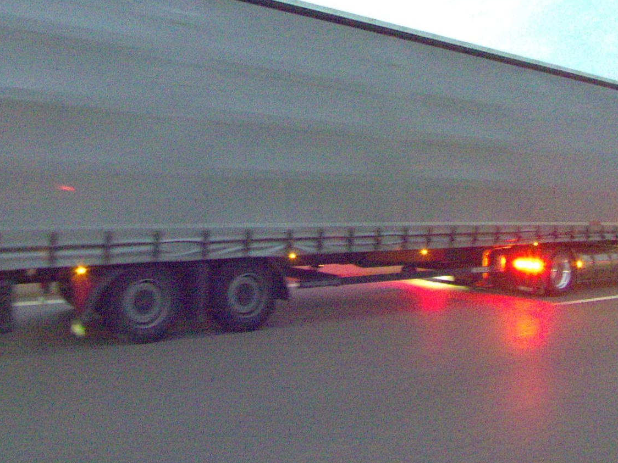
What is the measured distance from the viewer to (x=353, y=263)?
330 inches

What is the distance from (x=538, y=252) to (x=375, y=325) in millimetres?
4683

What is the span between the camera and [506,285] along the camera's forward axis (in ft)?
33.4

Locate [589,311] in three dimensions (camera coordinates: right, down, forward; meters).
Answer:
(4.35, 1.19, 9.36)

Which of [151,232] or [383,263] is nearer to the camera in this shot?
[151,232]

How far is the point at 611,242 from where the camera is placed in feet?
39.0

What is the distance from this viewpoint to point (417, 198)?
8.29 metres

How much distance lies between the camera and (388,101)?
25.6 feet

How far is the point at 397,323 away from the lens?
7684mm

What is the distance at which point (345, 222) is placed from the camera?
7394mm

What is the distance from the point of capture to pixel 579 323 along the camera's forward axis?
8388 mm

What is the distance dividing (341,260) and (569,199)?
5293 mm

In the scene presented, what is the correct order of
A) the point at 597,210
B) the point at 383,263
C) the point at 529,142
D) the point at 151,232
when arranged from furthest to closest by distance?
the point at 597,210, the point at 529,142, the point at 383,263, the point at 151,232

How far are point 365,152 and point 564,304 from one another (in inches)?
189

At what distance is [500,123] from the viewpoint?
9.40 m

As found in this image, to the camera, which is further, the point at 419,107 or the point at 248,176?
the point at 419,107

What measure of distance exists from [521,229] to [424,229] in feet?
7.98

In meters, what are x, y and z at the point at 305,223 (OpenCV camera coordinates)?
(-0.06, -0.10, 6.93)

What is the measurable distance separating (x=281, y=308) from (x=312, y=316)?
0.80 m

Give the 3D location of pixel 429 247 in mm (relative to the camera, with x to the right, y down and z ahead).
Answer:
(1751, 228, 8441)

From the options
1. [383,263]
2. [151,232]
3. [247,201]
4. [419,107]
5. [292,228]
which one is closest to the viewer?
[151,232]

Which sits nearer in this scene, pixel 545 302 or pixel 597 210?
pixel 545 302

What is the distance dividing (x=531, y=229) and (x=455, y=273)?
1.46 meters
